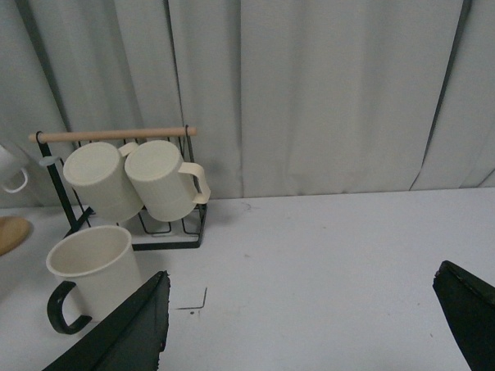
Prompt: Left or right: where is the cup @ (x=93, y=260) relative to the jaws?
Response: Left

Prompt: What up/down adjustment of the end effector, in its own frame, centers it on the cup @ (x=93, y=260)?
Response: Down by 0.218 m

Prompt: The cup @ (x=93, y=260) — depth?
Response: 0.434 m

